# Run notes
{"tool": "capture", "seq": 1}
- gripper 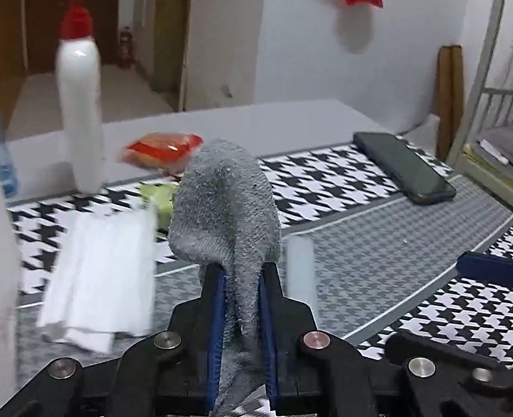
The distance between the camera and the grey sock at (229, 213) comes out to 12 centimetres.
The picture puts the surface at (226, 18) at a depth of 143 centimetres.
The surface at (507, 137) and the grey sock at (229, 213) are 167 centimetres apart.
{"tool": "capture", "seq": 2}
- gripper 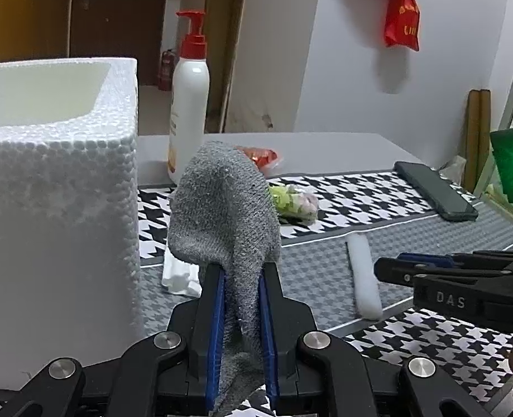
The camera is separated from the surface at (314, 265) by 32 centimetres.
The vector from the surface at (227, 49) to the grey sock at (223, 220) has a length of 265 centimetres.
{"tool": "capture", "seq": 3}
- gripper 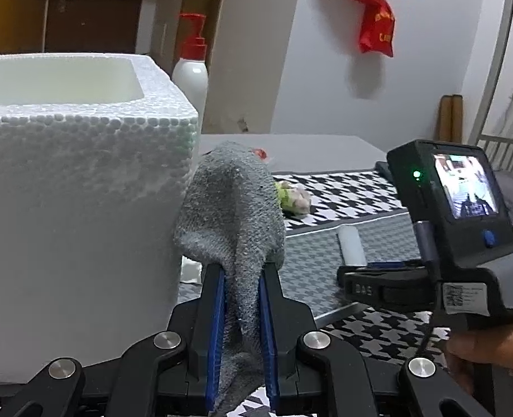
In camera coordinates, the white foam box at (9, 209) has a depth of 10 centimetres.
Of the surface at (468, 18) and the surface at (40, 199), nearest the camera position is the surface at (40, 199).
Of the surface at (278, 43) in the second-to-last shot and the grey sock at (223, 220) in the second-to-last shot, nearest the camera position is the grey sock at (223, 220) in the second-to-last shot.
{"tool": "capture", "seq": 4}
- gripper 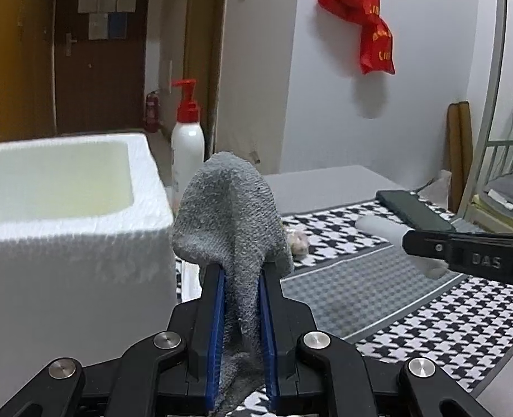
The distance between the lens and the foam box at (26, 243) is 13 centimetres.
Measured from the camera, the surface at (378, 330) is 32 centimetres away.
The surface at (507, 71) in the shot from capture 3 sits 176 centimetres from the camera.
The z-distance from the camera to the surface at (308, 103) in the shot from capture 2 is 146 centimetres.
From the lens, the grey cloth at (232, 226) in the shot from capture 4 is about 12 centimetres away.
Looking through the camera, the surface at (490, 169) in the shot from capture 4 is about 145 centimetres away.
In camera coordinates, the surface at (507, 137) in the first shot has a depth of 126 centimetres.
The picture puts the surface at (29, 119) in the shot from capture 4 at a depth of 184 centimetres.
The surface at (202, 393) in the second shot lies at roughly 7 centimetres from the camera.
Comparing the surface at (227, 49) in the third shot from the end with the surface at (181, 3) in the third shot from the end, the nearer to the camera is the surface at (227, 49) in the third shot from the end.
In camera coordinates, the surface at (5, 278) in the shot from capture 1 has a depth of 18 centimetres.
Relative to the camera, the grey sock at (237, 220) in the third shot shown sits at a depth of 12 centimetres.
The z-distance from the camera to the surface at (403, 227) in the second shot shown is 39 centimetres.
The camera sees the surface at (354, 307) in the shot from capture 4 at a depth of 35 centimetres.
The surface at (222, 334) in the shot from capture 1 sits 9 centimetres from the camera.
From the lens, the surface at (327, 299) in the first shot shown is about 25 centimetres away.
